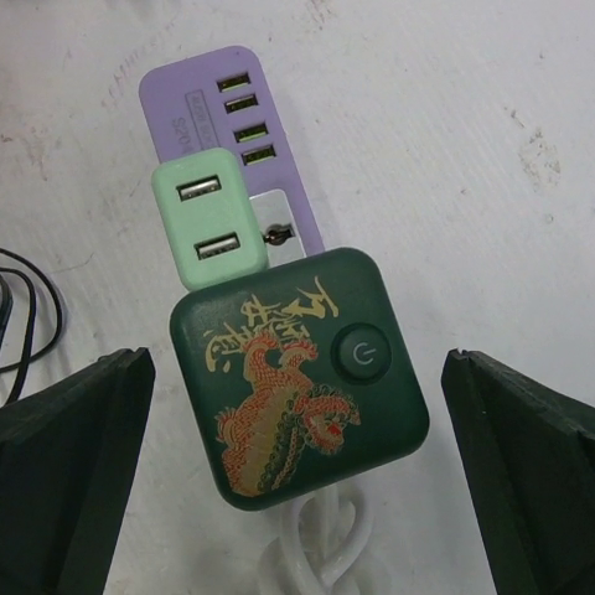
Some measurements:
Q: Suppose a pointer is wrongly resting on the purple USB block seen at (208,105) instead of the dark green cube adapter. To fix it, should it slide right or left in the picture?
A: Right.
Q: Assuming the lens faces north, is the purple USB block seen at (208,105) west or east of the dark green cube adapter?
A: West.
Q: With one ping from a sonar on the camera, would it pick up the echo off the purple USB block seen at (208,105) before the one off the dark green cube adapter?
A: No.
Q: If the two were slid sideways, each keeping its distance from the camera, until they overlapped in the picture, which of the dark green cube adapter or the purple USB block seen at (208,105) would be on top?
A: The dark green cube adapter.
